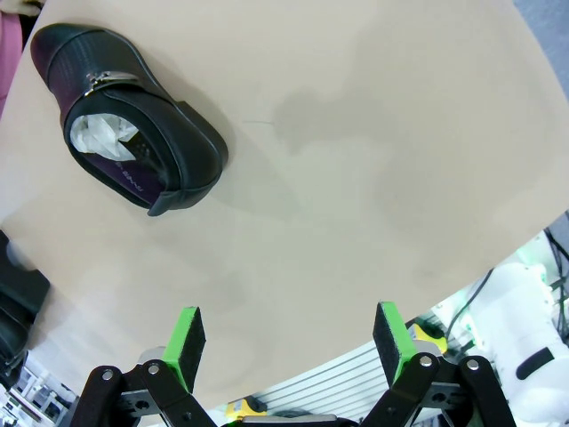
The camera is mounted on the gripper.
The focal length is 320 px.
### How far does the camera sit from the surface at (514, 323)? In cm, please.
36.8 centimetres from the camera.

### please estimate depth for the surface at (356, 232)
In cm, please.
32.4 centimetres or so.

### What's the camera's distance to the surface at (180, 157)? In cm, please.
It's roughly 23.0 centimetres from the lens.

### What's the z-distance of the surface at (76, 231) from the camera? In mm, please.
I'd estimate 390 millimetres.

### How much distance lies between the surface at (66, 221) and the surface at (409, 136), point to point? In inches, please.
I'd say 17.5 inches.

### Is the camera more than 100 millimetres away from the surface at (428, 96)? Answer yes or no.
Yes

